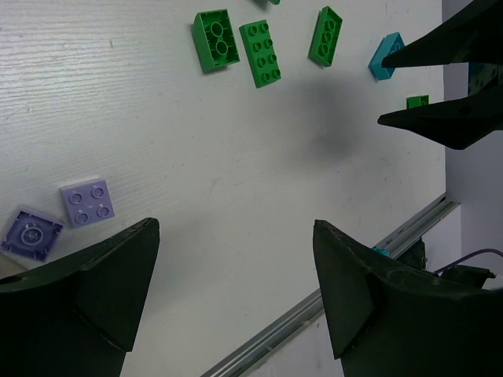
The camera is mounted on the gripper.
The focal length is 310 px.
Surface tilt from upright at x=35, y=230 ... 88 deg
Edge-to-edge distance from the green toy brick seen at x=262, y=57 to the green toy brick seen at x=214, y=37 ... 2.4 centimeters
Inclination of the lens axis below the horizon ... 52 deg
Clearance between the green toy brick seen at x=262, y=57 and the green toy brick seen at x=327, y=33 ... 5.7 centimeters
